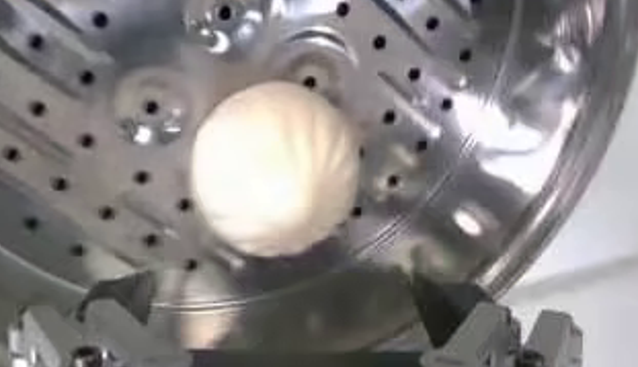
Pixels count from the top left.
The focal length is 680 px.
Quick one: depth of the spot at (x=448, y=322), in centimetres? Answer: The spot at (x=448, y=322) sits about 20 centimetres away.
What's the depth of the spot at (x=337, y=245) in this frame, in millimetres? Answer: Roughly 337 millimetres from the viewpoint.
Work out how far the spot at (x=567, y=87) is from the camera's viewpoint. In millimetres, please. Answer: Depth: 296 millimetres.
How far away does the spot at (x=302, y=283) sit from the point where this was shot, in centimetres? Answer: 33 centimetres from the camera.
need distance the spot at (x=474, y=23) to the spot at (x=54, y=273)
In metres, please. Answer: About 0.23 metres apart.
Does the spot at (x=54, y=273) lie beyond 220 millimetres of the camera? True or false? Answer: true
